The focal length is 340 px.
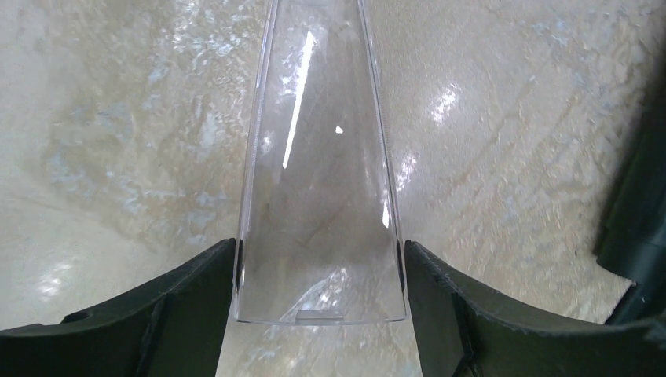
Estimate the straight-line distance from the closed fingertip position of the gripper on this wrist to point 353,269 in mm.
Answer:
29

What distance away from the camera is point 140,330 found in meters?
0.072

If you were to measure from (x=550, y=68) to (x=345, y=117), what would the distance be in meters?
0.102

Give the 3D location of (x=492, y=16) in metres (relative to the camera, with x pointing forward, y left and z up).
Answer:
(0.152, -0.070, 0.079)

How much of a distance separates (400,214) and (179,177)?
0.343 feet

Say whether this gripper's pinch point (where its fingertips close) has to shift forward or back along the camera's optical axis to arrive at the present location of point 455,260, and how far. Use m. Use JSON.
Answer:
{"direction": "forward", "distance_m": 0.027}

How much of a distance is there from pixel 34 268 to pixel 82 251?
0.073ft

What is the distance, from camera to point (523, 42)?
0.511 feet

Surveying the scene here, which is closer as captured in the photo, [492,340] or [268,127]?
[492,340]

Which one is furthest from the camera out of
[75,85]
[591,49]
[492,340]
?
[591,49]

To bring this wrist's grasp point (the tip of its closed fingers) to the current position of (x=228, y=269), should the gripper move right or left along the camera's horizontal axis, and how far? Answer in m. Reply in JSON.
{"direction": "left", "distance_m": 0.035}

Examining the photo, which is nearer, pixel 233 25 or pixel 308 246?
pixel 233 25

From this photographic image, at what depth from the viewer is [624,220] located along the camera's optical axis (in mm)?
165

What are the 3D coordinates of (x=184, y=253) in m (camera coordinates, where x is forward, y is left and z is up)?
(0.158, 0.072, -0.029)

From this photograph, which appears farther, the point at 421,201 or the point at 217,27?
the point at 421,201

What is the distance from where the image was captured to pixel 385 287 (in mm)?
172

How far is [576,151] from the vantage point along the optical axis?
170 millimetres

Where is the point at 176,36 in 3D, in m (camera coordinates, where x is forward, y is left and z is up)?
(0.138, 0.067, 0.064)

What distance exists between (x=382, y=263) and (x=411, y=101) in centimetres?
7.9

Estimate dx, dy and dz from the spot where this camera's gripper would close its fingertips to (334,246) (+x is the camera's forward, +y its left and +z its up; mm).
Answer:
(16, -6, -2)

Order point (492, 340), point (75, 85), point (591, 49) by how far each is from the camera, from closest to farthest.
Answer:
point (492, 340)
point (75, 85)
point (591, 49)

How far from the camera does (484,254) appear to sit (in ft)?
0.579

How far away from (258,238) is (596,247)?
0.595 ft

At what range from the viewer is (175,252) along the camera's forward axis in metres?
0.157

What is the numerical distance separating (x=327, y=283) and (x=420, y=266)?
6.4 cm

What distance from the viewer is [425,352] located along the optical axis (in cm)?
11.3

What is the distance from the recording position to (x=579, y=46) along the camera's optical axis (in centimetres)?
15.9
